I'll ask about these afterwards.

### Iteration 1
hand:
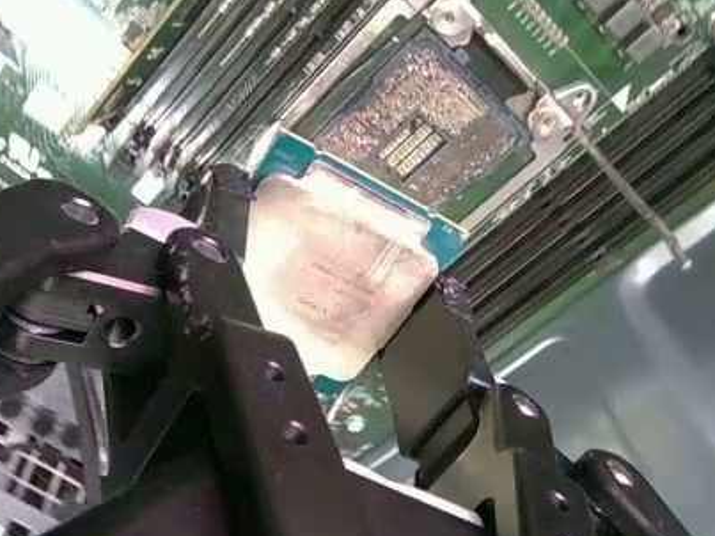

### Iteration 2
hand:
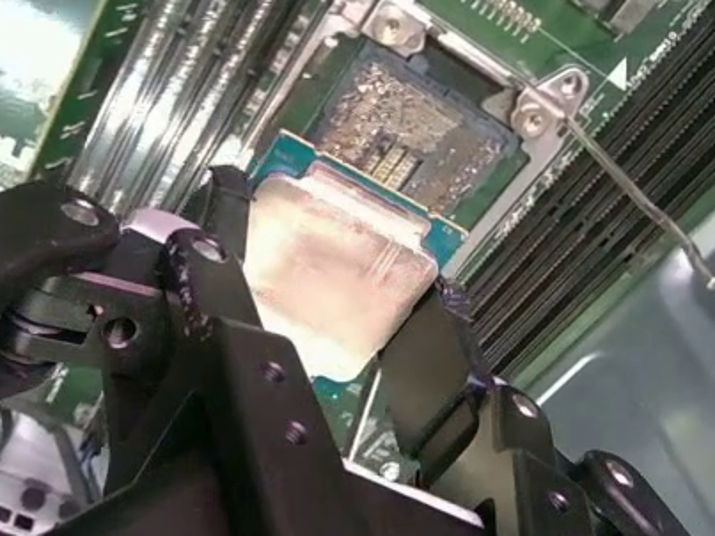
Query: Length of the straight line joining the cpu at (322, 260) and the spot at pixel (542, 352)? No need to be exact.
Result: 0.13 m
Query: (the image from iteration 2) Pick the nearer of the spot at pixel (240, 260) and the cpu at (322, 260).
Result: The spot at pixel (240, 260)
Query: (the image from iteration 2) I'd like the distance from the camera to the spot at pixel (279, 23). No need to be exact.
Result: 0.18 m
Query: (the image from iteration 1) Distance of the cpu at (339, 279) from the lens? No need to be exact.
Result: 0.15 m
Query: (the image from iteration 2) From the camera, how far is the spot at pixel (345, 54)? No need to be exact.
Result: 0.19 m
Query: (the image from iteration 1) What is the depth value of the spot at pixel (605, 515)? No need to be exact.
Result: 0.11 m
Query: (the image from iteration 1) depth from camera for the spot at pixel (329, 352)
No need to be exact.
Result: 0.15 m
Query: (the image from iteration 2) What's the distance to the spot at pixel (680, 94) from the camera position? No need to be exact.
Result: 0.20 m
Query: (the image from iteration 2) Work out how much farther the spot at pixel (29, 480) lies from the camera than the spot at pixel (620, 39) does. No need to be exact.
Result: 0.09 m
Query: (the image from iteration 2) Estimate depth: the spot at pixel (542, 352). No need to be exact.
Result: 0.24 m
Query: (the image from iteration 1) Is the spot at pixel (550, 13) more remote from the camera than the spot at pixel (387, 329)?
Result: Yep
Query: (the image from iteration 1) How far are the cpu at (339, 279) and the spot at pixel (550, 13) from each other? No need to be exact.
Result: 0.12 m
